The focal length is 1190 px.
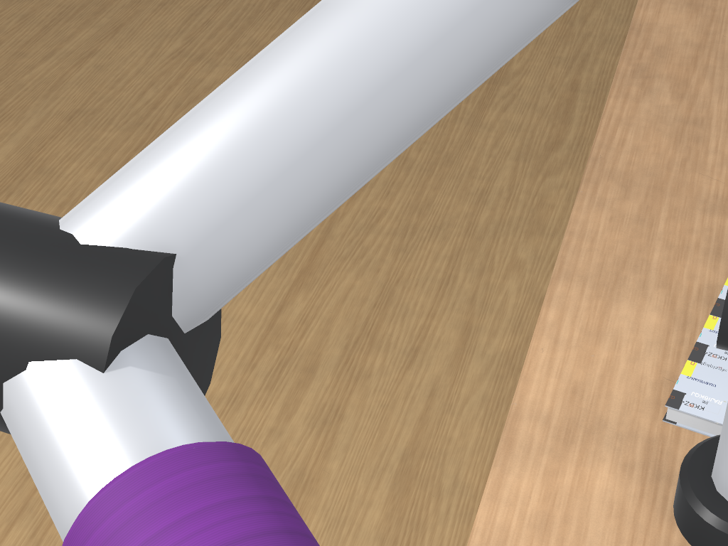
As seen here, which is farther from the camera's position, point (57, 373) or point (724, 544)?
point (724, 544)

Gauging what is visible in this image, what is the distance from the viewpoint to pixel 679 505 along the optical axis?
68.2cm

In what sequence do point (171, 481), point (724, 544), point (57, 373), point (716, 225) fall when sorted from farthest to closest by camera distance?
point (716, 225), point (724, 544), point (57, 373), point (171, 481)

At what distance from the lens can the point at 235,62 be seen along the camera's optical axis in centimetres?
288.7

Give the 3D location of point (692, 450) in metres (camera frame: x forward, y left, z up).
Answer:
(0.696, -0.193, -0.104)

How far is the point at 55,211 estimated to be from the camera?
7.888 feet

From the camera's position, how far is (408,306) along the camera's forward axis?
213.4 cm

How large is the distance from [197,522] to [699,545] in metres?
0.47

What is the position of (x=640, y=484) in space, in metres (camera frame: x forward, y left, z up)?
(0.720, -0.168, -0.128)

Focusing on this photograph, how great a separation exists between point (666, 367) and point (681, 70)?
42.6 centimetres

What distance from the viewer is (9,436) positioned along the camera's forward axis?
6.244ft

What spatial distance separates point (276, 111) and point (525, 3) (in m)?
0.08

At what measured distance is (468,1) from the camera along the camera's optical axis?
0.33 m

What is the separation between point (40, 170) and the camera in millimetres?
2527

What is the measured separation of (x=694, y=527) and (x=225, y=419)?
132.1 cm

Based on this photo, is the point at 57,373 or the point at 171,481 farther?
the point at 57,373

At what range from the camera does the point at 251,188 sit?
32.2 cm

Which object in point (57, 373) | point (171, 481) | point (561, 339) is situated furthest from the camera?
point (561, 339)

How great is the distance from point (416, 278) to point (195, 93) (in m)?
0.87

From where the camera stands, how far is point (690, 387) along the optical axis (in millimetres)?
764

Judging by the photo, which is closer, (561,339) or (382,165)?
(382,165)

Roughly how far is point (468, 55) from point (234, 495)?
0.14 m

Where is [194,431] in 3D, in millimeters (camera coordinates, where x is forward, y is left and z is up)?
(291, 42, -39)
